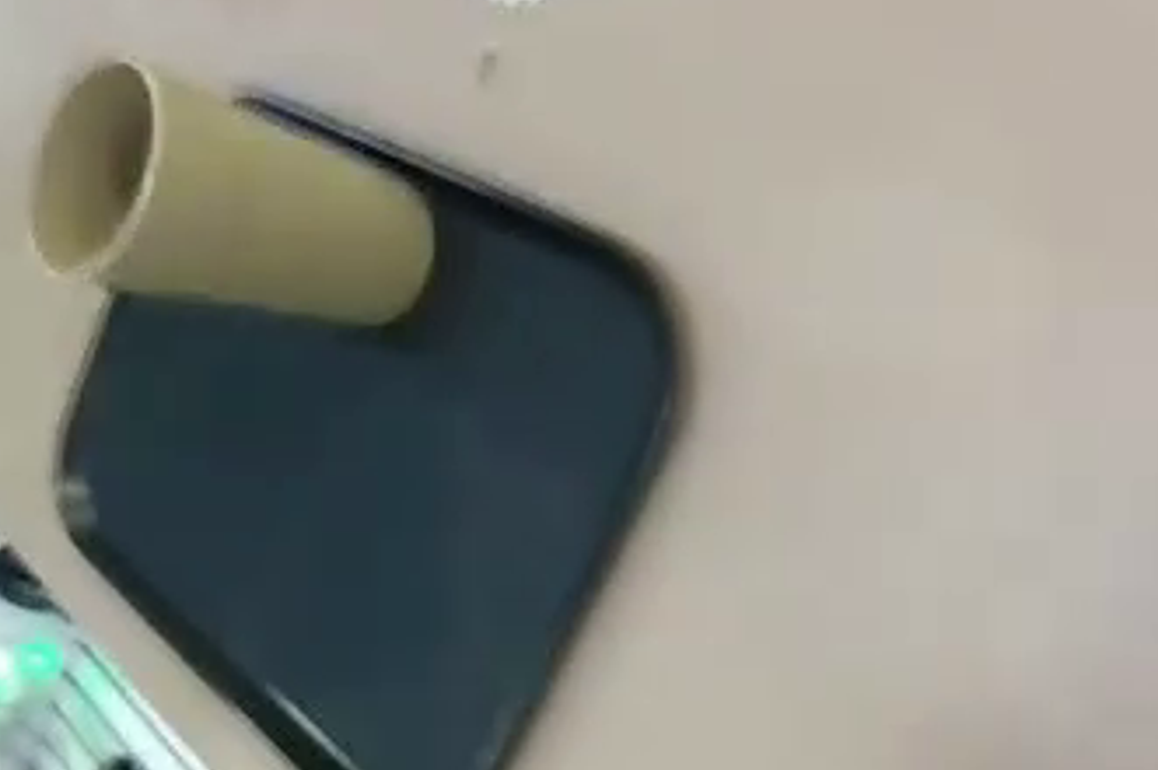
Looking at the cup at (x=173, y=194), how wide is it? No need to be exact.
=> Close to 7 cm.
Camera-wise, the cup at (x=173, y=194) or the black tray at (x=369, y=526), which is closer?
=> That's the cup.
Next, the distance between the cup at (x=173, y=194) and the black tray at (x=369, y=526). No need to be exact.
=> That's roughly 18 cm.
